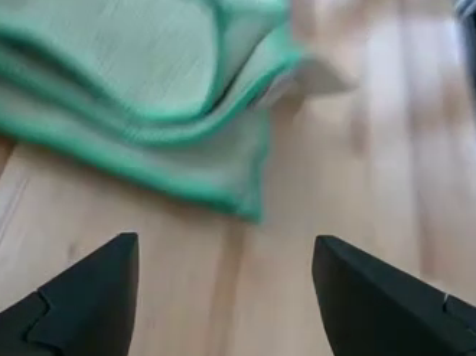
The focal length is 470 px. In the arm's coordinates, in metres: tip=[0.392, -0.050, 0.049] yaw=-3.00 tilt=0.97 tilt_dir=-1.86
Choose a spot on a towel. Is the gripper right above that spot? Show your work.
Towel: at (88, 43)
Spot straight below the gripper: (117, 314)
Error right in the image ≈ -0.027 m
Error up in the image ≈ 0.101 m
Image right, in the arm's axes = (cos(yaw), sin(yaw)) = (cos(-3.00), sin(-3.00)) = (-0.990, -0.141)
Image up, in the arm's axes = (-sin(yaw), cos(yaw)) = (0.141, -0.990)
Move = error right · image right + error up · image up = -0.027 · (-0.990, -0.141) + 0.101 · (0.141, -0.990) = (0.041, -0.096) m
New position = tip + move = (0.392, -0.050) + (0.041, -0.096) = (0.433, -0.146) m
Distance to move = √(0.041² + (-0.096)²) = 0.104 m
Lined up (within 0.02 m)? 0.104 ≥ 0.02, so no
